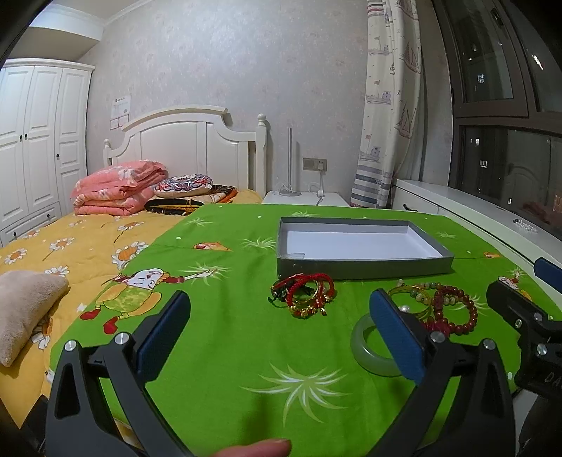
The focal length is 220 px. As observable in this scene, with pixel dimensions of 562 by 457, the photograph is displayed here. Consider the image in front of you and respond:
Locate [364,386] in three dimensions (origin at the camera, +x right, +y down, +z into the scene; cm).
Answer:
(7.0, 12.9, 13.6)

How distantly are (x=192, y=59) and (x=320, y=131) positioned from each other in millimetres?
1214

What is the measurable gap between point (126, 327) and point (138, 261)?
0.528ft

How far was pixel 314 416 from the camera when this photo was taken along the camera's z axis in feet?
0.384

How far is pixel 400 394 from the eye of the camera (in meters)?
0.121

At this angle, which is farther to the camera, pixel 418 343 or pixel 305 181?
pixel 305 181

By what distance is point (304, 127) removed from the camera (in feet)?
4.645

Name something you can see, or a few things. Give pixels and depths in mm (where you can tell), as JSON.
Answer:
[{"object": "beige cushion", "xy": [25, 309]}, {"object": "dark red bead bracelet", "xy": [457, 313]}, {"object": "pale jade bangle", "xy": [369, 355]}, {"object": "shallow grey box", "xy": [362, 268], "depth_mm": 277}, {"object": "yellow quilt", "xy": [70, 253]}]

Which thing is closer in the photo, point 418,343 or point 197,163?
point 418,343

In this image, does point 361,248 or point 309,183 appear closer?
point 361,248

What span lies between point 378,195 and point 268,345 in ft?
3.875

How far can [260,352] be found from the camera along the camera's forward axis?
179 mm

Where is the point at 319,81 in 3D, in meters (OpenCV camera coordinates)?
(0.282, -1.078, 1.278)

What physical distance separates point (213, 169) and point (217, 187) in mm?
215

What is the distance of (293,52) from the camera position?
1202 millimetres

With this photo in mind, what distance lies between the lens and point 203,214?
54.4cm

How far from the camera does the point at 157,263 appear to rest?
31.4 centimetres

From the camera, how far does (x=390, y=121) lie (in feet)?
2.945
